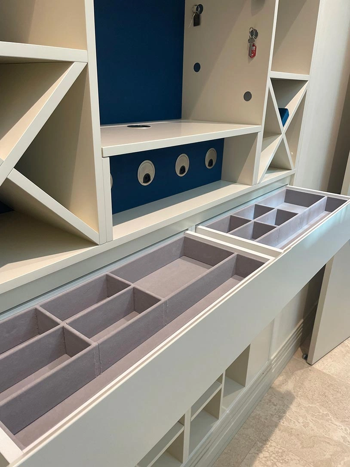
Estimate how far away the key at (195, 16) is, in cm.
137.1
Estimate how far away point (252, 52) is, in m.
1.311
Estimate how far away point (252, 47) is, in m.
1.306
